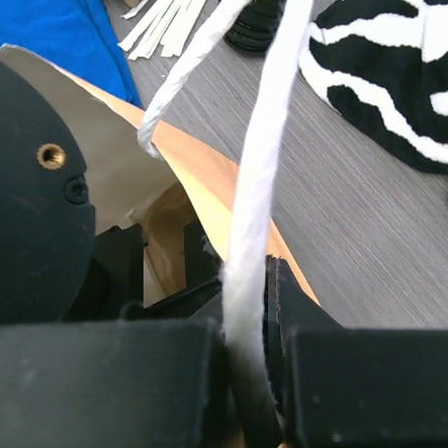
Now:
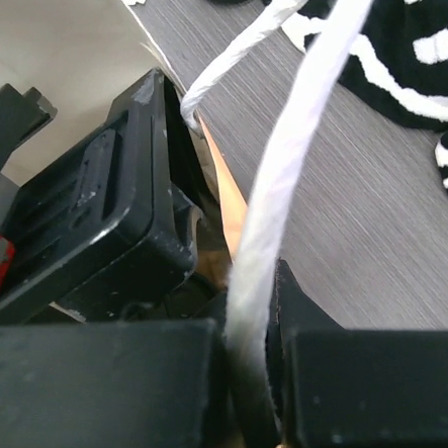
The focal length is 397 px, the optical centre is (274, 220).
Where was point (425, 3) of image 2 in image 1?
[441, 62]
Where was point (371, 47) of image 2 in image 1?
[390, 98]
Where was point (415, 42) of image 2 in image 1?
[432, 96]
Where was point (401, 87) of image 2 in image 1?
[418, 135]
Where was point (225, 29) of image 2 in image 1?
[253, 79]
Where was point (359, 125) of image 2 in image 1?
[378, 169]
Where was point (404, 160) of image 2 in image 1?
[421, 202]
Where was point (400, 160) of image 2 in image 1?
[418, 202]
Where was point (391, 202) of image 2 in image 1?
[410, 242]
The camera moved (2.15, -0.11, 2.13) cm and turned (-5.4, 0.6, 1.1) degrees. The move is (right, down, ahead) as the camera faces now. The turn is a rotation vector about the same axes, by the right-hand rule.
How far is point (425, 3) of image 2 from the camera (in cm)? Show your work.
Same point in image 1: (441, 62)
Lens distortion: small
With the camera's turn undone = (441, 62) rotated by (5.4, -0.6, -1.1) degrees = (440, 14)
Parallax in x = 440 - 425 = 15 px
Pixels from centre = 440 - 274 = 166 px
Depth = (focal length * move right - pixels from centre * move ahead) / parallax = (397 * 2.15 - 166 * 2.13) / 15 = (853.55 - 353.58) / 15 = 499.97 / 15 = 33.3 cm
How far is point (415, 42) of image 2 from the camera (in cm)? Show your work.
Same point in image 1: (432, 96)
Lens distortion: small
With the camera's turn undone = (432, 96) rotated by (5.4, -0.6, -1.1) degrees = (430, 51)
Parallax in x = 430 - 415 = 15 px
Pixels from centre = 430 - 274 = 156 px
Depth = (focal length * move right - pixels from centre * move ahead) / parallax = (397 * 2.15 - 156 * 2.13) / 15 = (853.55 - 332.28) / 15 = 521.27 / 15 = 34.8 cm
